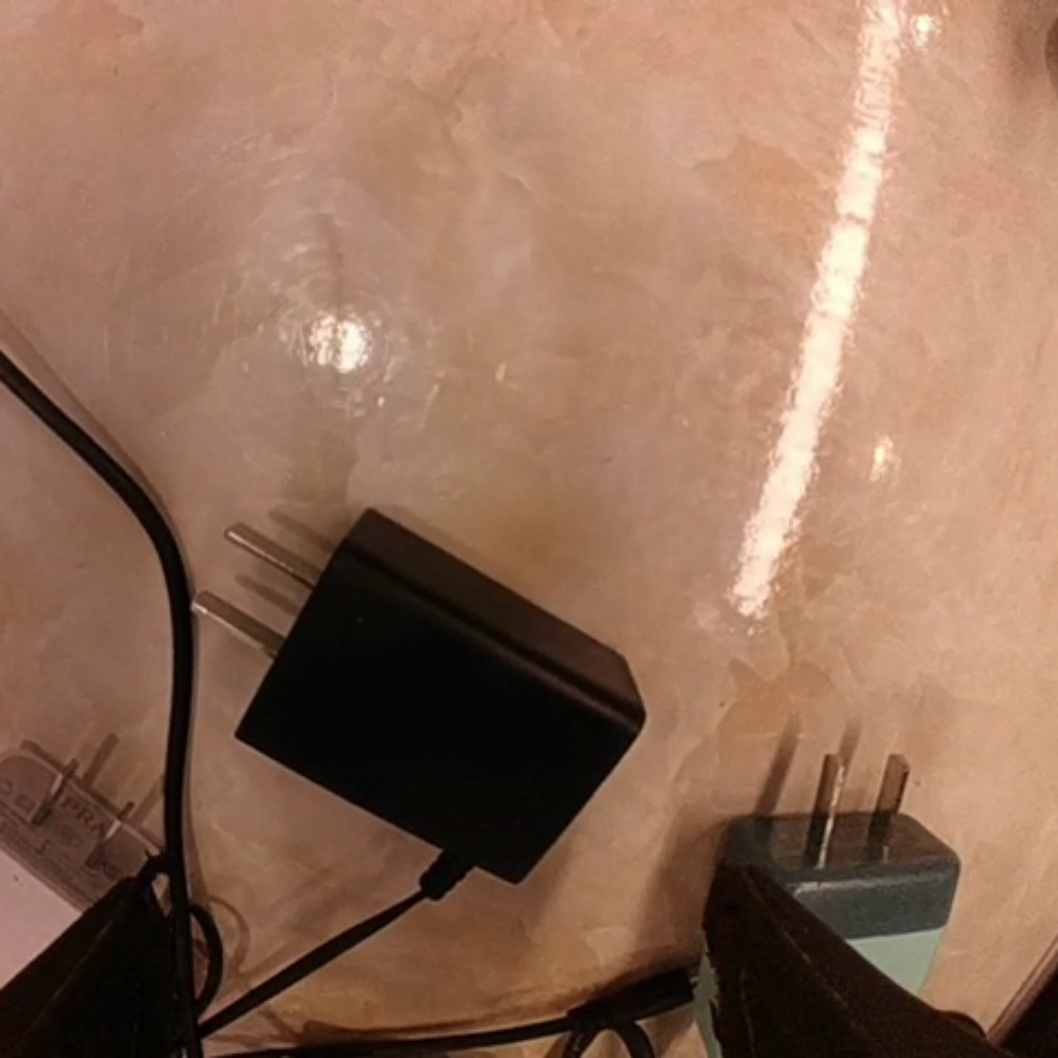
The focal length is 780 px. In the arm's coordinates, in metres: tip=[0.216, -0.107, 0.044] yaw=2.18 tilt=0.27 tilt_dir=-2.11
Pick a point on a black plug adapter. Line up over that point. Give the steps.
Black plug adapter: pixel (422, 693)
Where the gripper would land: (447, 854)
Error right in the image ≈ -0.003 m
Error up in the image ≈ 0.027 m
Image right, in the arm's axes = (cos(yaw), sin(yaw)) = (cos(2.18), sin(2.18)) = (-0.572, 0.820)
Image up, in the arm's axes = (-sin(yaw), cos(yaw)) = (-0.820, -0.572)
Move = error right × image right + error up × image up = -0.003 × (-0.572, 0.820) + 0.027 × (-0.820, -0.572) = (-0.020, -0.018) m
Target = tip + move = (0.216, -0.107) + (-0.020, -0.018) = (0.196, -0.125) m
Distance to move = √((-0.020)² + (-0.018)²) = 0.027 m
Lined up already (within 0.02 m)? 0.027 ≥ 0.02, so no
